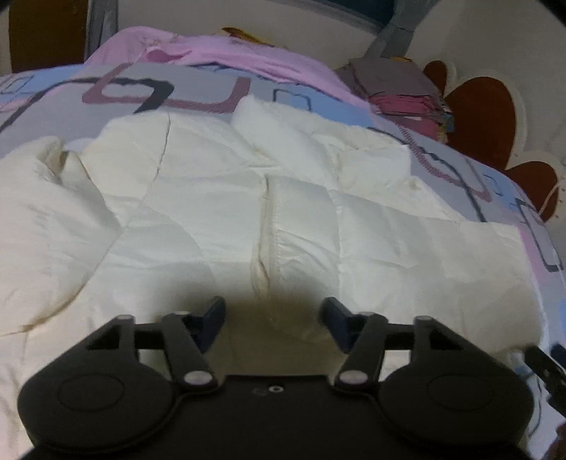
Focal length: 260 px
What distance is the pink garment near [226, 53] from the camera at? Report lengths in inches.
19 inches
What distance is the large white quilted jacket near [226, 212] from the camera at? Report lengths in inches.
8 inches
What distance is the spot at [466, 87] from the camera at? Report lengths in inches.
41 inches
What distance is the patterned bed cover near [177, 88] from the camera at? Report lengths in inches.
13 inches
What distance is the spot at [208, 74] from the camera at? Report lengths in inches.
15 inches
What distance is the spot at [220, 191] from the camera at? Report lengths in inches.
8 inches
